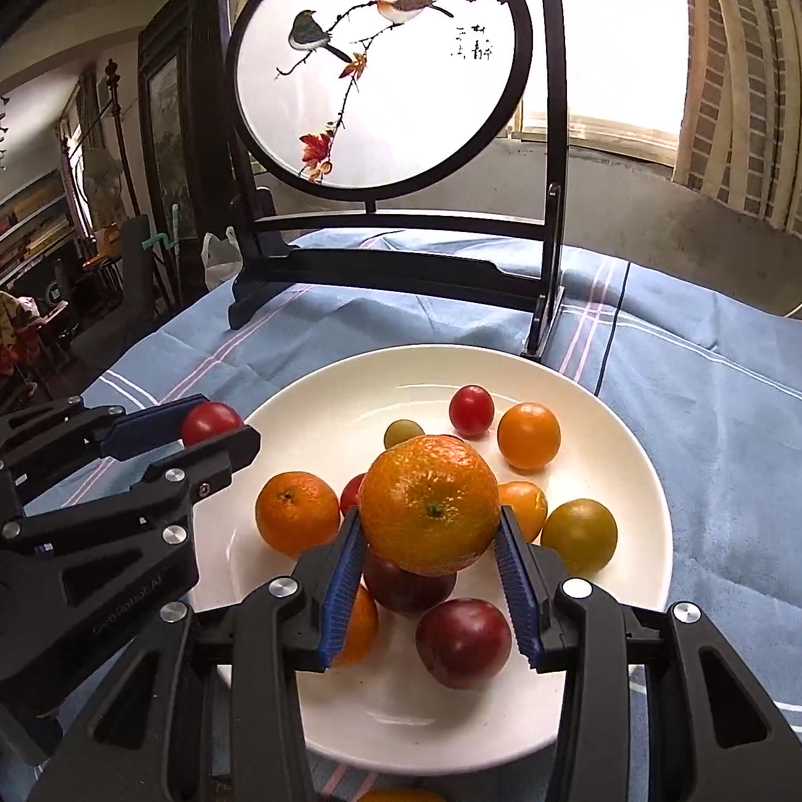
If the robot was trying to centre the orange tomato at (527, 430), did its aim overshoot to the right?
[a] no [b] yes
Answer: a
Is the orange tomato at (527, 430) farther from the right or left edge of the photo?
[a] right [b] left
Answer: b
